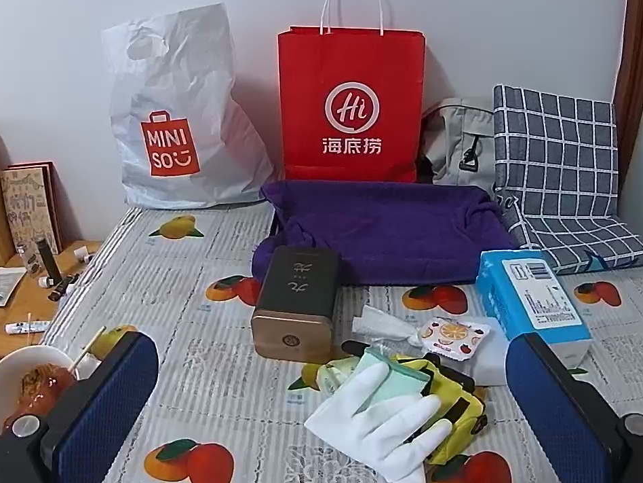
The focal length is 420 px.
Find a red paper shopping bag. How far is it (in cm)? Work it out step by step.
Pixel: (351, 105)
Edge pixels: (278, 71), (422, 74)
Size in the image = √((422 - 278)² + (74 - 71)²) = 144 px
Actual size ≈ 22.4 cm
Distance = focal length × actual size / size in the image = 420 × 22.4 / 144 = 65.3 cm
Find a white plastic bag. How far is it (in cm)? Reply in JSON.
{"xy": [178, 126], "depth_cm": 55.7}
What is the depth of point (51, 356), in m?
0.33
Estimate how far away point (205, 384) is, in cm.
38.3
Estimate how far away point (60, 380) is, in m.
0.30
